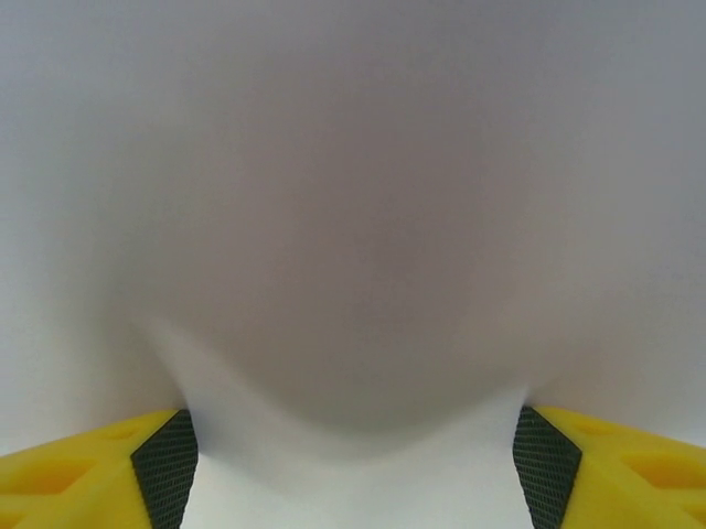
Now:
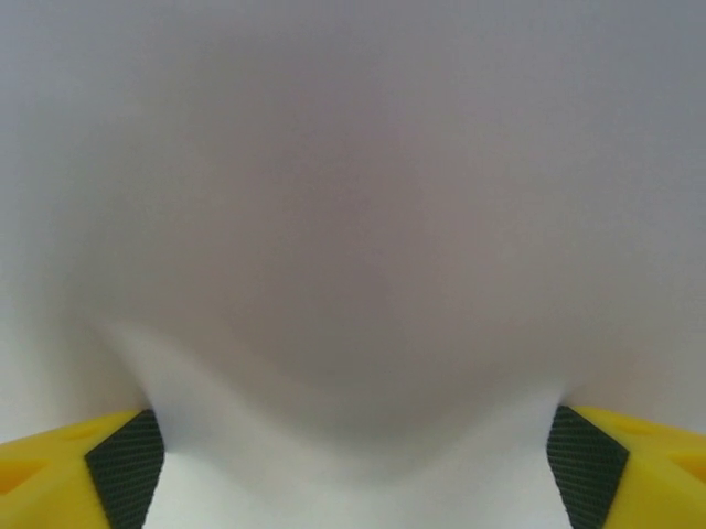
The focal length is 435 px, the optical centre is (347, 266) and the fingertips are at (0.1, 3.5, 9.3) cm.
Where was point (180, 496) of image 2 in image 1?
[212, 496]
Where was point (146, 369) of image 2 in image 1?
[184, 370]
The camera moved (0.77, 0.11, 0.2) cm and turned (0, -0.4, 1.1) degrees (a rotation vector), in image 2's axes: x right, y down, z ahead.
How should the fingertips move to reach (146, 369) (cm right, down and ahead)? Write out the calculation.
Same point in image 1: (184, 370)
Lens distortion: small
Corrected for the turn = (184, 370) rotated by (0, 0.4, -1.1) degrees = (189, 373)
Disparity in x = 189 − 146 = 43 px
Pixels from centre = 189 − 347 = -158 px
Depth = (focal length × move right − pixels from centre × move ahead) ÷ disparity = (435 × 0.77 − (-158) × 0.2) ÷ 43 = (334.95 − (-31.6)) ÷ 43 = 366.55 ÷ 43 = 8.5 cm
Right of the camera = (x − centre x) × depth ÷ focal length = (146 − 347) × 8.5 ÷ 435 = -3.9 cm
Down from the camera = (y − centre y) × depth ÷ focal length = (369 − 266) × 8.5 ÷ 435 = 2.0 cm
From the fingertips = (right, down, depth) − fingertips = (-3.9, 2.0, 8.5) − (0.1, 3.5, 9.3) = (-4.0, -1.5, -0.8) cm
Between the fingers? maybe
